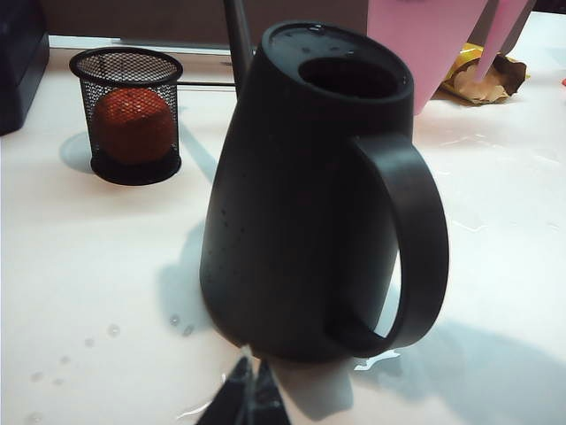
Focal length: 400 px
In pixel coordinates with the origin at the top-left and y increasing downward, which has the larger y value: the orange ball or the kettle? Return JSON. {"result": "the kettle"}
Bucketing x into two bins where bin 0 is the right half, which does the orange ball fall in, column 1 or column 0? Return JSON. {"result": "column 1"}
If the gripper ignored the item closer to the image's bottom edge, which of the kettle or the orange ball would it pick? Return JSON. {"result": "the orange ball"}
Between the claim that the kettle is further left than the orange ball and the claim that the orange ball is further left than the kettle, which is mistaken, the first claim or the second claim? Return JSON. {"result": "the first claim"}
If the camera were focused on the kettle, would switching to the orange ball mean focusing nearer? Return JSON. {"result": "no"}
